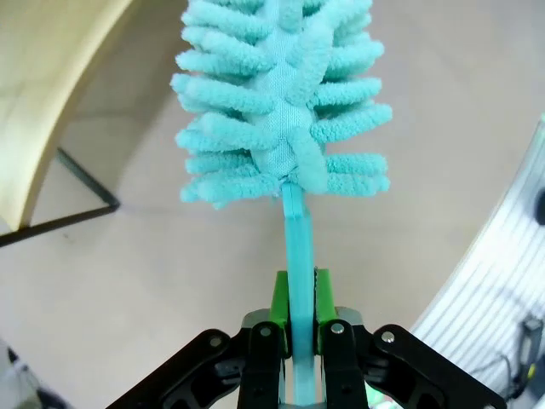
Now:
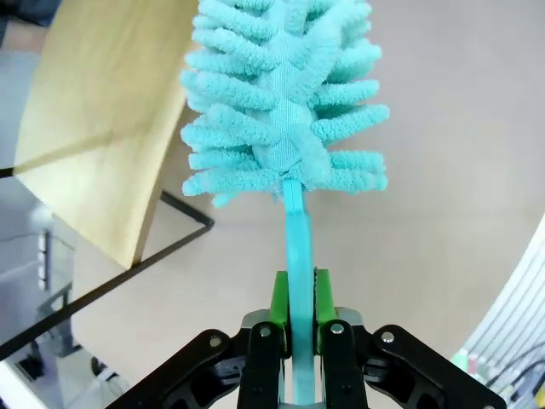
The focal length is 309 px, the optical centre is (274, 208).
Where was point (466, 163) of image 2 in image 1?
[395, 174]
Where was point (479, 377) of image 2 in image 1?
hidden
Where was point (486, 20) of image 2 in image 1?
[441, 35]
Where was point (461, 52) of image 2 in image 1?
[407, 61]
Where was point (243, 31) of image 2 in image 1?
moved
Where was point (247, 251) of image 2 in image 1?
[150, 239]
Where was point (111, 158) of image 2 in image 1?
[18, 107]
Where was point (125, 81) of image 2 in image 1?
[48, 30]
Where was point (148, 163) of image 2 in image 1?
[47, 114]
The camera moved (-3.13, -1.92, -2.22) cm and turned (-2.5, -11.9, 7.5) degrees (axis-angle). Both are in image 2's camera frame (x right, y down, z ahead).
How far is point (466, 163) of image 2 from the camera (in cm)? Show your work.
In image 1: (395, 174)
Lens distortion: too large to triangulate
Estimated depth ~ 29.9 cm
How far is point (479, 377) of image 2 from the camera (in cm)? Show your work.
In image 1: hidden, so can't triangulate
Estimated depth ~ 45.6 cm
